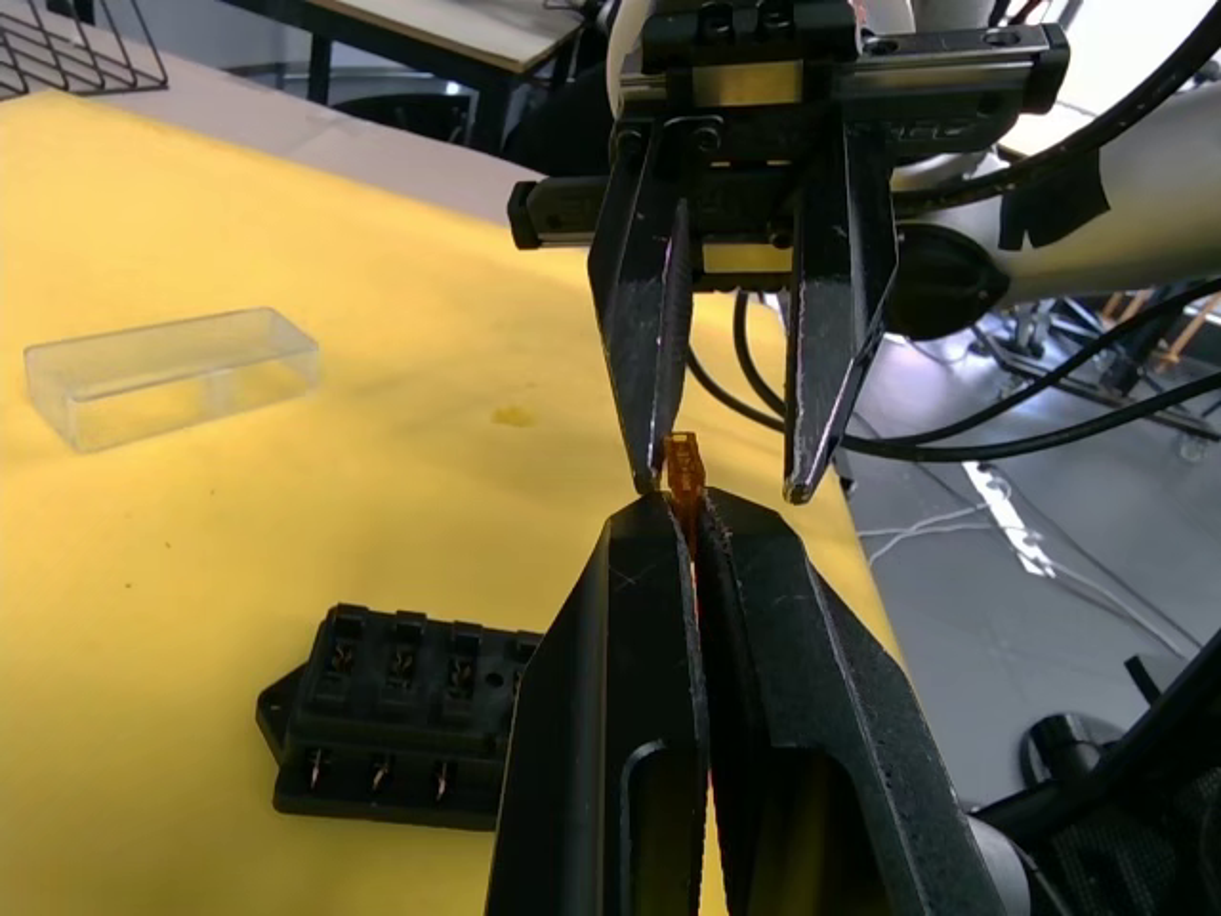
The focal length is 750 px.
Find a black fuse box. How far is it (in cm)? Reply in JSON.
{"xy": [388, 729], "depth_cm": 17.2}
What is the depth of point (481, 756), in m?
0.180
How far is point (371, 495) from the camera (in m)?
0.270
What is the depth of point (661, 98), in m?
0.140
